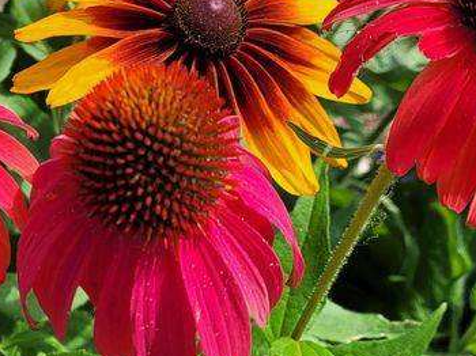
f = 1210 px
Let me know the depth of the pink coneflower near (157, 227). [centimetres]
approximately 28.4 cm
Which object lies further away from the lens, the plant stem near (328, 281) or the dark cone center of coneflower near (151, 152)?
the plant stem
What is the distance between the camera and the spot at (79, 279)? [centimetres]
approximately 29.1 cm
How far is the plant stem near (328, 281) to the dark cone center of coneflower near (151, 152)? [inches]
approximately 3.8 in
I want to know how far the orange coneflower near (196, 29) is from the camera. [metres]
approximately 0.355 m
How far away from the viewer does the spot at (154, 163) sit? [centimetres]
approximately 28.1 cm
